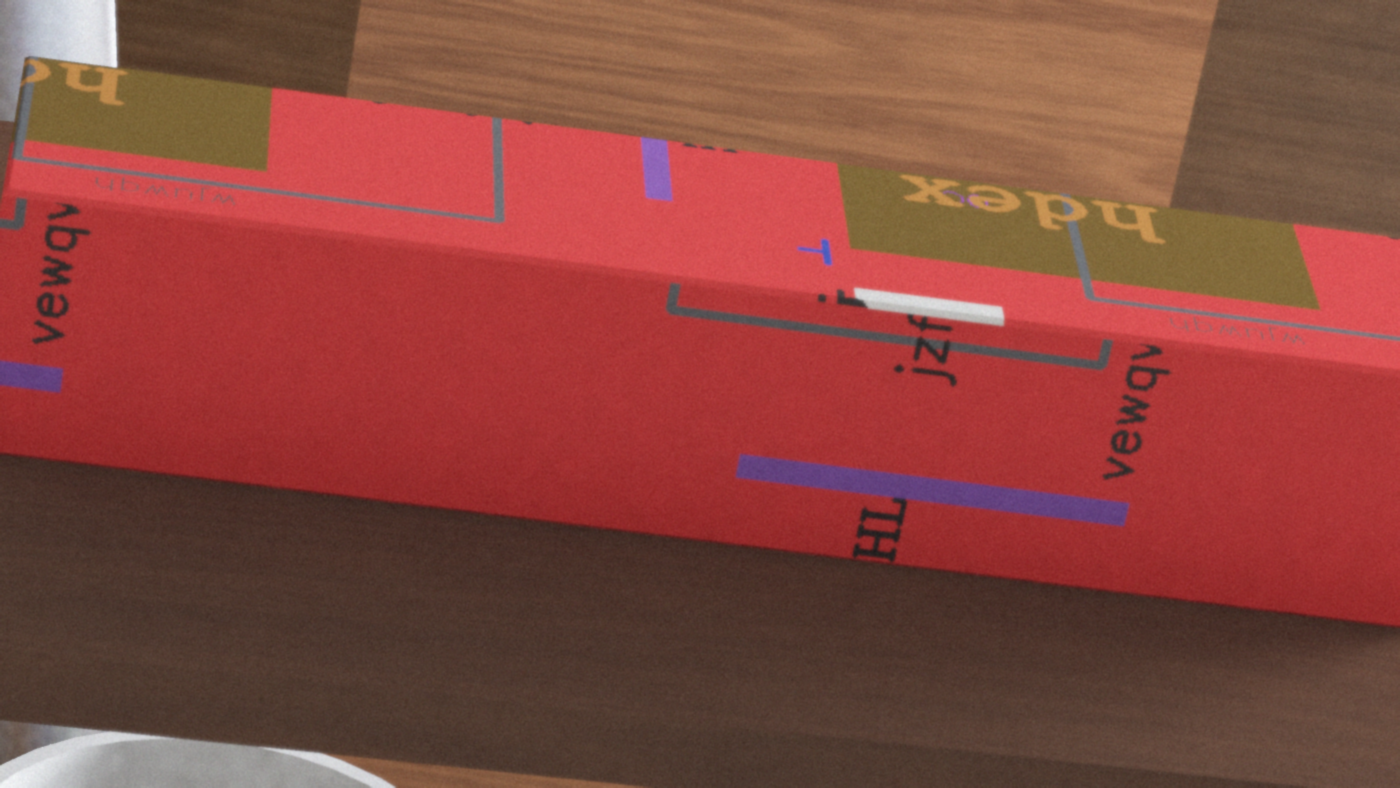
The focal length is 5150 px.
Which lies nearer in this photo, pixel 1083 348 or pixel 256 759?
pixel 1083 348

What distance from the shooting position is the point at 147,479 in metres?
0.712

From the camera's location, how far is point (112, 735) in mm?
814

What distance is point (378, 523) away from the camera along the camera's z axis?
712 millimetres

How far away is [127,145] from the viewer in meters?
0.709

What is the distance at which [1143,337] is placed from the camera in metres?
0.710

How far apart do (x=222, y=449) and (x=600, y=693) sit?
0.068m

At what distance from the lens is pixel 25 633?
0.671 metres

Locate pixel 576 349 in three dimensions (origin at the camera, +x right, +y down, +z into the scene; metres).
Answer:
(-0.017, -0.006, 0.706)

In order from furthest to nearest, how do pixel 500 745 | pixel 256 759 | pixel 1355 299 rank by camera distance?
pixel 256 759, pixel 1355 299, pixel 500 745

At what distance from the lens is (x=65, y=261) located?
2.284 feet

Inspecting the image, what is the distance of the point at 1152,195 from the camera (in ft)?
7.856

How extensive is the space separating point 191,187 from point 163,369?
0.083 ft

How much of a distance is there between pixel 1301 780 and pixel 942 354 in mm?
76

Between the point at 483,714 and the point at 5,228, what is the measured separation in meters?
0.093

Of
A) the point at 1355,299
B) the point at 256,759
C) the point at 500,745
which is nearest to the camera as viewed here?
the point at 500,745

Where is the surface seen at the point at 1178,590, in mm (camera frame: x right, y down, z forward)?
(68, 28, 729)

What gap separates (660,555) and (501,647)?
3.7 cm

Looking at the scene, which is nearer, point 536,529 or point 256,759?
point 536,529

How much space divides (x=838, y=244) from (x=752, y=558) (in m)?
0.046

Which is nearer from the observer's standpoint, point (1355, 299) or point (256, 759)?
point (1355, 299)

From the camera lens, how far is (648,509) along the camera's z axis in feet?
2.358

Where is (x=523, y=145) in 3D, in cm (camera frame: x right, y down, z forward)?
(-2.5, -3.5, 73.0)
